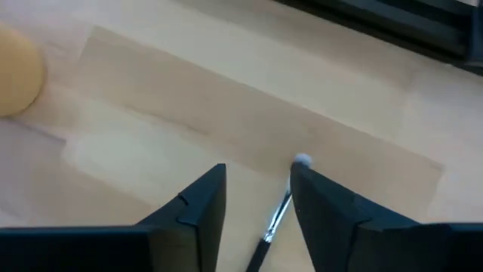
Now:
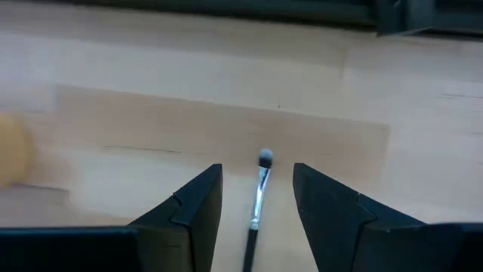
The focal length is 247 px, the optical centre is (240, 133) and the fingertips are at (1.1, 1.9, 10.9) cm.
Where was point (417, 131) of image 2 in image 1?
[474, 179]
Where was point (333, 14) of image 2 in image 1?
[416, 31]
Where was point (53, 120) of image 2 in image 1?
[78, 63]
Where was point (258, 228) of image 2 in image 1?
[271, 242]
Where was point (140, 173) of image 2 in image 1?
[153, 144]
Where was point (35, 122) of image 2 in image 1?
[57, 59]
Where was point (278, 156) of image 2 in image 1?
[316, 165]
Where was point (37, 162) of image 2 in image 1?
[40, 101]
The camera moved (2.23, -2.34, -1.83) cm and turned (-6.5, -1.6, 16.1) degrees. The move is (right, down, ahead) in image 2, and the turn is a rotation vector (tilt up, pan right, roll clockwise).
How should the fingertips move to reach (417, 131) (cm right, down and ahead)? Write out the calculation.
Same point in image 1: (474, 179)
Lens distortion: small
With the camera's turn undone = (474, 179) rotated by (6.5, 1.6, -16.1) degrees = (487, 83)
Disparity in x = 487 - 417 = 70 px
Pixels from centre = 487 - 240 = 247 px
Depth = (focal length · move right - pixels from centre · move ahead) / disparity = (247 · 2.23 - 247 · (-1.83)) / 70 = (550.81 - (-452.01)) / 70 = 1002.82 / 70 = 14.3 cm
Right of the camera ≈ 10.4 cm
Down from the camera ≈ -0.2 cm
From the fingertips = (right, down, depth) - fingertips = (10.4, -0.2, 14.3) - (1.1, 1.9, 10.9) = (9.3, -2.1, 3.4) cm
Between the fingers? no
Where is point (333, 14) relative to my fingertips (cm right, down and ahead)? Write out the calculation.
Same point in image 1: (416, 31)
Lens distortion: small
With the camera's turn undone = (416, 31) rotated by (6.5, 1.6, -16.1) degrees = (396, -57)
Disparity in y = -57 - 14 = -71 px
Pixels from centre = -57 - 133 = -190 px
Depth = (focal length · move down - pixels from centre · move ahead) / disparity = (247 · (-2.34) - (-190) · (-1.83)) / (-71) = (-577.98 - 347.7) / (-71) = -925.68 / (-71) = 13.0 cm
Right of the camera = (x - centre x) · depth / focal length = (333 - 240) · 13.0 / 247 = 4.9 cm
Down from the camera = (y - centre y) · depth / focal length = (14 - 133) · 13.0 / 247 = -6.3 cm
From the fingertips = (right, down, depth) - fingertips = (4.9, -6.3, 13.0) - (1.1, 1.9, 10.9) = (3.8, -8.2, 2.1) cm
Between the fingers? no
